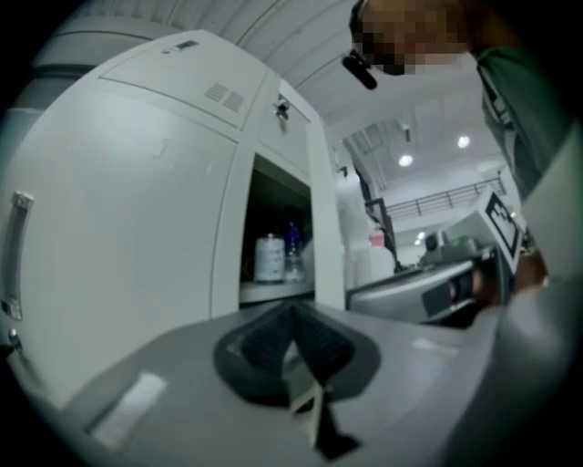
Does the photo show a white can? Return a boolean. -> true
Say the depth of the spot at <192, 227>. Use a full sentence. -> In this image, the depth of the spot at <192, 227> is roughly 11.4 centimeters.
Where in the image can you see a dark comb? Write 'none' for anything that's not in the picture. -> none
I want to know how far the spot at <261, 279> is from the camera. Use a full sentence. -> By my estimate, the spot at <261, 279> is 28.3 centimeters from the camera.
